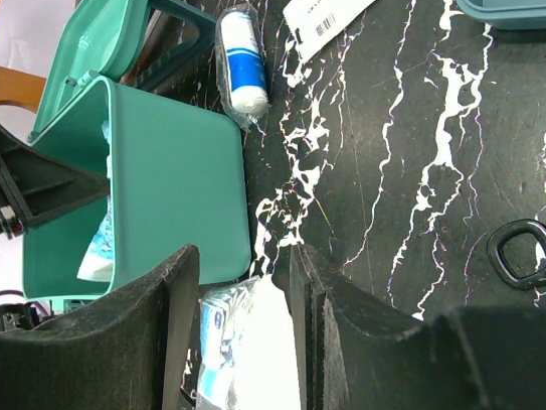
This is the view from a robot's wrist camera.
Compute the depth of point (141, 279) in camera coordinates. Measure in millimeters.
103 millimeters.
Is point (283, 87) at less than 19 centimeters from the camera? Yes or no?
No.
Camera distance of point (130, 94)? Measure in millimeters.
270 millimeters.
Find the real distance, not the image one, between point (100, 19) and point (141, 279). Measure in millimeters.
437 millimeters.
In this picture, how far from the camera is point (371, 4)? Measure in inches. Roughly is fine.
11 inches.
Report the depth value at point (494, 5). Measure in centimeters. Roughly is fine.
21 centimeters.
